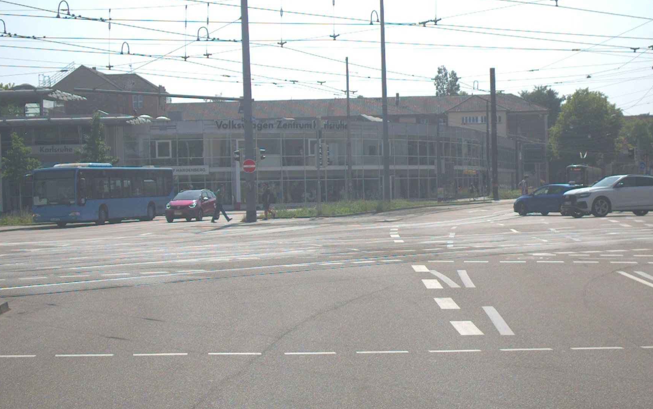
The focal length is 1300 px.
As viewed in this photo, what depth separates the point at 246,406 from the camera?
9286 mm

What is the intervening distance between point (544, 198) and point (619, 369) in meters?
48.5

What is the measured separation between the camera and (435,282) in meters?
20.4

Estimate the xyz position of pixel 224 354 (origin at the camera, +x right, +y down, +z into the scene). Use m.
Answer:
(-0.96, 1.41, 12.27)

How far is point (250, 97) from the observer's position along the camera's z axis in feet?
187

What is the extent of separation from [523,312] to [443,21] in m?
17.3

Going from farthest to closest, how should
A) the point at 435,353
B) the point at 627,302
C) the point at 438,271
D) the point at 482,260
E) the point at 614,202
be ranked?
the point at 614,202 > the point at 482,260 > the point at 438,271 > the point at 627,302 > the point at 435,353

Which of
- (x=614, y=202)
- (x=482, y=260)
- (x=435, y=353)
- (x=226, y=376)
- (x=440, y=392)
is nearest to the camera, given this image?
(x=440, y=392)

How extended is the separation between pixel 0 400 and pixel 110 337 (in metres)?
4.19

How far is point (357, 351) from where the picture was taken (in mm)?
12486

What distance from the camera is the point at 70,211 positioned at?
62274 millimetres

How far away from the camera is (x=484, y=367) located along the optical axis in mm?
11450

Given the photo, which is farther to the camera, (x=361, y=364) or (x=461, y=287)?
(x=461, y=287)

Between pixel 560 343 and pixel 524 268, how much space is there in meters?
10.0

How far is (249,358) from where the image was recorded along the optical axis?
11915 millimetres

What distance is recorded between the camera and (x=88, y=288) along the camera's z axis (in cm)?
2021

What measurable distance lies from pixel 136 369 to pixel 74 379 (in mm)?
847

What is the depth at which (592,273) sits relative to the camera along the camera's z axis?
22041 millimetres

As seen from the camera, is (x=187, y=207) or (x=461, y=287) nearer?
(x=461, y=287)

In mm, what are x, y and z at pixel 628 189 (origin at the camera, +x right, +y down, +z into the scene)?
(11935, -576, 51173)

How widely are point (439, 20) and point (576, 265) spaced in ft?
34.3

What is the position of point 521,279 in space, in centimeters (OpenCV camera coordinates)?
(311, 120, 2073)

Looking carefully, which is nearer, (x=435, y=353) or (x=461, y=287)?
(x=435, y=353)
